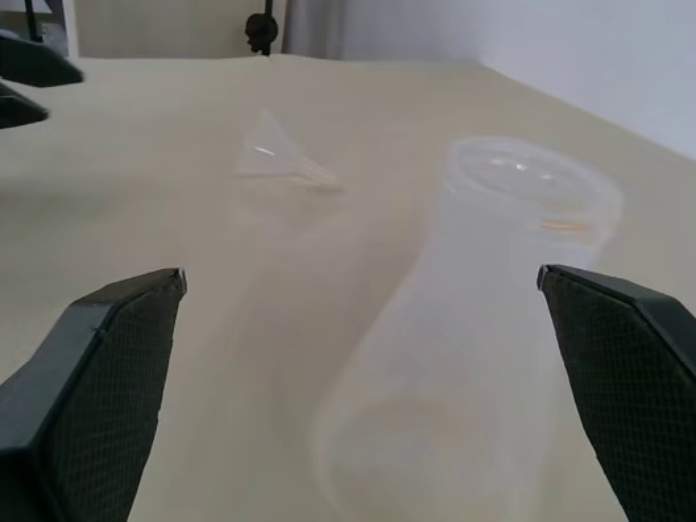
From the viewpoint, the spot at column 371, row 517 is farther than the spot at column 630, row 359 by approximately 114 mm.
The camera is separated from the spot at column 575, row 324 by 89 mm.
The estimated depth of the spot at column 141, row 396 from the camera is 78 mm.
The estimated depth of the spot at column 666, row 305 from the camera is 73 mm.
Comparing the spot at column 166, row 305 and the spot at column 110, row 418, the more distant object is the spot at column 166, row 305.
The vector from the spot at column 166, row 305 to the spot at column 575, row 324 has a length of 71 mm.
